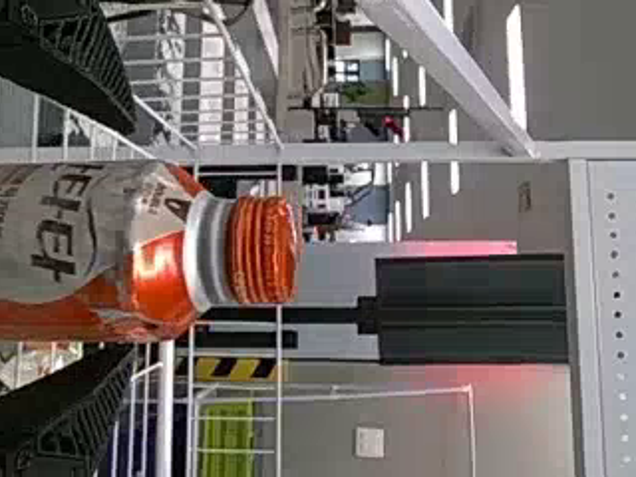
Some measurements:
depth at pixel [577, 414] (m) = 0.350
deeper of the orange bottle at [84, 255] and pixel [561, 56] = pixel [561, 56]
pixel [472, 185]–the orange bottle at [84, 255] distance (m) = 5.587
